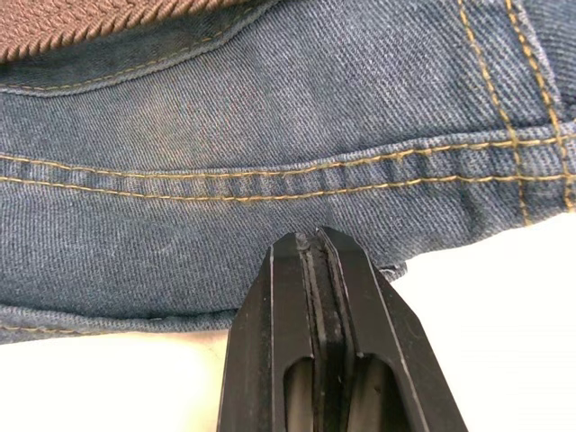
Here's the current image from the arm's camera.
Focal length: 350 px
- dist pixel (455, 122) to pixel (259, 204) (cm): 5.3
- range to pixel (538, 101) (cm): 7.3
- which nearer pixel (455, 122) or pixel (85, 182): pixel (455, 122)
